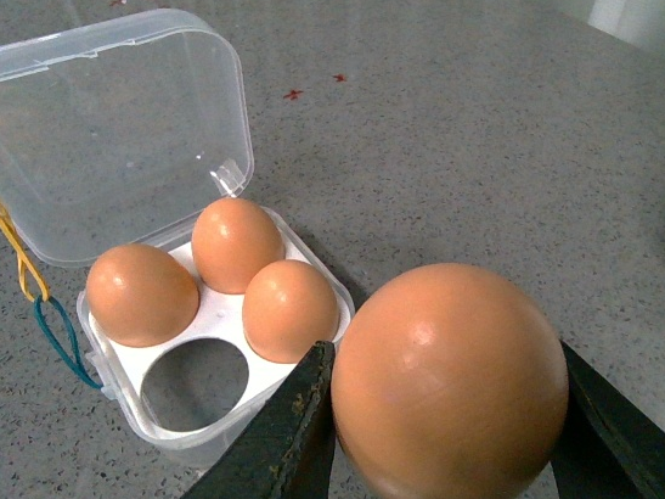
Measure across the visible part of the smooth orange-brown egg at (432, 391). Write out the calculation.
True size ~ 3.8 cm
Edges: (332, 391), (567, 391)
Apparent size = 567 - 332 = 235 px
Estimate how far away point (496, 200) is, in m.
0.314
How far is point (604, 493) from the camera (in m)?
0.071
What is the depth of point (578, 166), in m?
0.339
